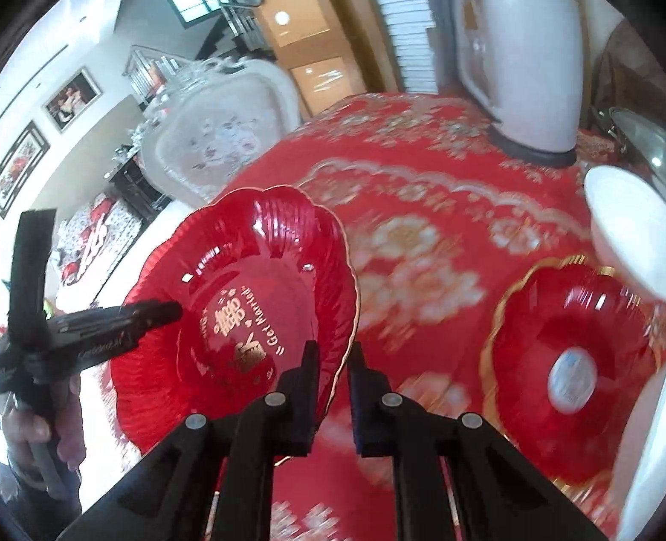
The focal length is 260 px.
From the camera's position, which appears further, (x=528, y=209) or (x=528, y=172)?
(x=528, y=172)

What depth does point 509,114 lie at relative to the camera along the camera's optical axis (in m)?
0.22

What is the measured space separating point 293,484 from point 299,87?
128.7 cm

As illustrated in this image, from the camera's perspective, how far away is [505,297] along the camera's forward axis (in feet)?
0.47

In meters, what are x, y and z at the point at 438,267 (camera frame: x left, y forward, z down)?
(-0.088, 0.207, -0.003)

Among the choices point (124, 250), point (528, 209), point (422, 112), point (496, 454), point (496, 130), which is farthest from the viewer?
point (124, 250)

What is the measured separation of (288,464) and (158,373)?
0.12m

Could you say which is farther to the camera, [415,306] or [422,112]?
[422,112]

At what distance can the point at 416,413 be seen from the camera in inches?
2.67

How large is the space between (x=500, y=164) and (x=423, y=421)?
0.31 metres

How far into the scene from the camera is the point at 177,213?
2375 millimetres

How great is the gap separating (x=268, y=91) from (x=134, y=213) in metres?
2.82

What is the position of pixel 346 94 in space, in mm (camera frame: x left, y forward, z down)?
(-53, 878, -700)

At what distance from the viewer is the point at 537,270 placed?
0.477 feet

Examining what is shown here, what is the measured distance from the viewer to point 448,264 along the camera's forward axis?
206 mm

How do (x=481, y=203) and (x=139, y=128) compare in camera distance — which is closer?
(x=481, y=203)

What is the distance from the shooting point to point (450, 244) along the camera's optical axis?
21.6cm

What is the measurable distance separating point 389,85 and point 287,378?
1073 millimetres

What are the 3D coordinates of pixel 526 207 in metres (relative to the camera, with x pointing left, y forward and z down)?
(-0.195, 0.208, -0.066)

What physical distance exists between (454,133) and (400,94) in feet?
0.77

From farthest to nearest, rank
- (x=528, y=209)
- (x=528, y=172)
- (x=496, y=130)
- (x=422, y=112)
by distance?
(x=422, y=112) > (x=496, y=130) > (x=528, y=172) > (x=528, y=209)

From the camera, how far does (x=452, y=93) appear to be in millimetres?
655

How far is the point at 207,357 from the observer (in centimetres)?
18.1
